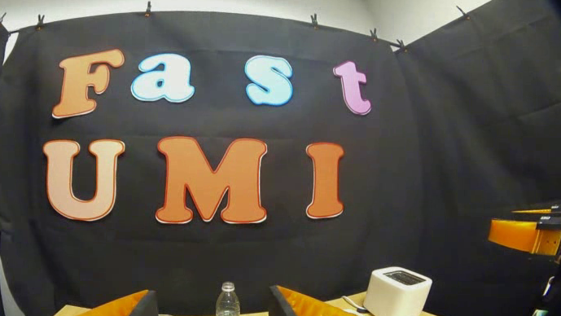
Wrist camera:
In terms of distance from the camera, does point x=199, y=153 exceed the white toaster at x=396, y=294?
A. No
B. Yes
B

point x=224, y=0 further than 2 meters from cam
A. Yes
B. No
B

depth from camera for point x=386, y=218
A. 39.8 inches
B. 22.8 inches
A

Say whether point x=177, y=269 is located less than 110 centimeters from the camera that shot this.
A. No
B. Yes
B

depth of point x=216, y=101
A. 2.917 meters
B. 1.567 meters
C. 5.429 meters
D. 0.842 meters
D

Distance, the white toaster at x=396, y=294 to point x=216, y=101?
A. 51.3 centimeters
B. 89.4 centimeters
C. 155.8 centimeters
B

